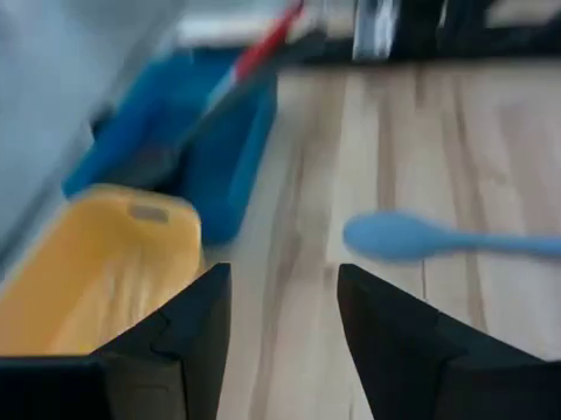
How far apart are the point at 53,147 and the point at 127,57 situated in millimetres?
853

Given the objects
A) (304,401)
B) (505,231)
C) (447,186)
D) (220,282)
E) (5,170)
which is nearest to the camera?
(220,282)

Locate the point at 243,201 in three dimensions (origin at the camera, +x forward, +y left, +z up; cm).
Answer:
(39.5, 3.9, 0.9)

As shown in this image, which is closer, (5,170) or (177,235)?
(177,235)

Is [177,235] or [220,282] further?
[177,235]

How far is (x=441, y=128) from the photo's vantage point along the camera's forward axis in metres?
0.454

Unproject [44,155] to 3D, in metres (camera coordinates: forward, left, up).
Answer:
(1.922, 1.261, 0.291)

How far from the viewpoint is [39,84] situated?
2382 millimetres

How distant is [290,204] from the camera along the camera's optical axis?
411mm

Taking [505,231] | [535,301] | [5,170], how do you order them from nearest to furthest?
[535,301]
[505,231]
[5,170]

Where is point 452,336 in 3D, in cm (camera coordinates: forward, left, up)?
(6.7, -2.9, -2.2)

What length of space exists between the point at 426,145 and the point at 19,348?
452 mm

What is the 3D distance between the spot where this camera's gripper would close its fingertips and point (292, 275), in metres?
0.252

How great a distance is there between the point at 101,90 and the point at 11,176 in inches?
29.29

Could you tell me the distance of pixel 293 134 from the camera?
1.570ft

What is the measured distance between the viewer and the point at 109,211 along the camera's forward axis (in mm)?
353

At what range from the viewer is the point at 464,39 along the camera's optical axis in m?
0.516

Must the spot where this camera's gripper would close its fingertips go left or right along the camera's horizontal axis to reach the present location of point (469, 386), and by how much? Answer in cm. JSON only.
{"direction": "right", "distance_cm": 2.5}

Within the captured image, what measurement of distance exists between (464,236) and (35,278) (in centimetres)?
38.4

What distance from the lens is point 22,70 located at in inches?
99.68

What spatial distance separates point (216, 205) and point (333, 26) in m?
0.402

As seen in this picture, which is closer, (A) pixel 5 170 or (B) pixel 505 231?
(B) pixel 505 231

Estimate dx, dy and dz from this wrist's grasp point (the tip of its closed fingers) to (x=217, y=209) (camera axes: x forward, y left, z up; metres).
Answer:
(0.239, 0.060, 0.021)

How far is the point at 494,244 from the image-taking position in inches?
13.78

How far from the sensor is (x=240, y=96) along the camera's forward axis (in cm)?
43.5

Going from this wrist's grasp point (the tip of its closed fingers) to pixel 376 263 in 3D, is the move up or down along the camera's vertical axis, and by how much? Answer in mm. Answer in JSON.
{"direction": "down", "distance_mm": 29}

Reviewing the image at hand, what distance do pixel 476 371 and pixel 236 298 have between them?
1.015 feet
